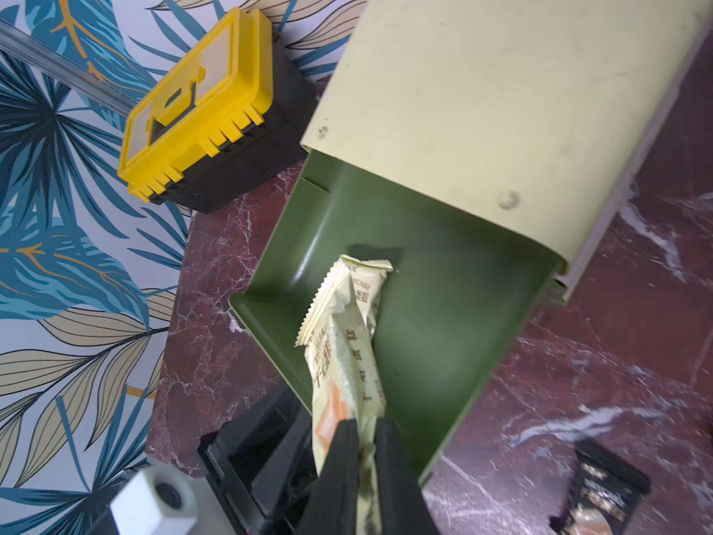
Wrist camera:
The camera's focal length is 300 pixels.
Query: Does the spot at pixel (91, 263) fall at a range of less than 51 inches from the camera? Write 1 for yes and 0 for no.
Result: 1
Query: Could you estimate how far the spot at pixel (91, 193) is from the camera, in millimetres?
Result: 644 millimetres
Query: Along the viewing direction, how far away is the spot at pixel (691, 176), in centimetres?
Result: 27.0 centimetres
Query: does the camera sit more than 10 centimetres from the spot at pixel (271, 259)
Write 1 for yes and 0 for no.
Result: 1
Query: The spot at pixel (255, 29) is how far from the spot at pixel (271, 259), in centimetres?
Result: 37.4 centimetres
